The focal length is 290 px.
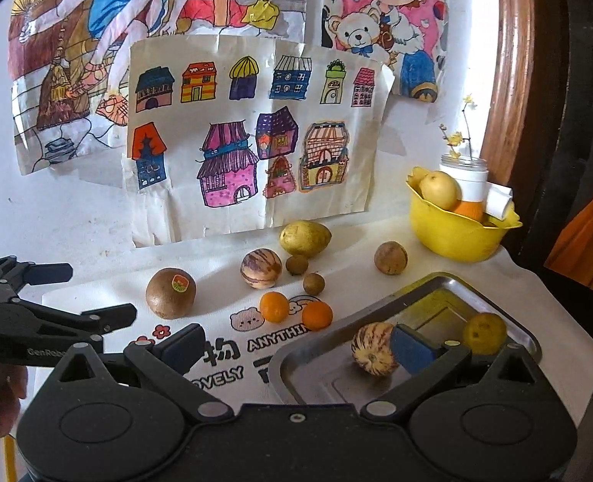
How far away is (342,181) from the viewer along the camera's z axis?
439mm

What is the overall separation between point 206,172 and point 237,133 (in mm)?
62

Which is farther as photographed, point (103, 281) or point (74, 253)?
point (103, 281)

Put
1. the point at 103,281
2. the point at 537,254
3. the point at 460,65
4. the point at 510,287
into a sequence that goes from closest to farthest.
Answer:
the point at 103,281 < the point at 510,287 < the point at 460,65 < the point at 537,254

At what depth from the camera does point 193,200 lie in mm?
353

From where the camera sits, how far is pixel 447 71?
0.412 metres

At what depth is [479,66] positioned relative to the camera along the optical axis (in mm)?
395

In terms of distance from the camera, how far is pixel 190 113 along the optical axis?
294mm

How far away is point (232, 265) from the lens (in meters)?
0.391

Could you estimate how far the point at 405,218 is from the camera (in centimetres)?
53.5

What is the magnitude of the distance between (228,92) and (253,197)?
0.145 meters

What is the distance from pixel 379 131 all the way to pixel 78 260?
1.622 feet

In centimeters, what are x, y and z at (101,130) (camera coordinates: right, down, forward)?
(-22.5, -13.1, 25.8)

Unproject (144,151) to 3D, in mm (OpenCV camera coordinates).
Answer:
(-179, -108, 294)

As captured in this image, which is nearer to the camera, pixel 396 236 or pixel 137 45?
pixel 137 45

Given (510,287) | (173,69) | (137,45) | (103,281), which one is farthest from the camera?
(510,287)

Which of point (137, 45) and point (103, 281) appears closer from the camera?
point (137, 45)

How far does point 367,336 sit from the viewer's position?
0.247 m

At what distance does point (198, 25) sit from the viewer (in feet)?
0.797

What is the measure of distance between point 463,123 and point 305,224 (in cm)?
36.6

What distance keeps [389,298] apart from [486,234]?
186 millimetres

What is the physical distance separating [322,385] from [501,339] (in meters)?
0.201

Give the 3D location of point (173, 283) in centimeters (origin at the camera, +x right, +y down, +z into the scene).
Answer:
(-13.3, 4.4, 28.6)
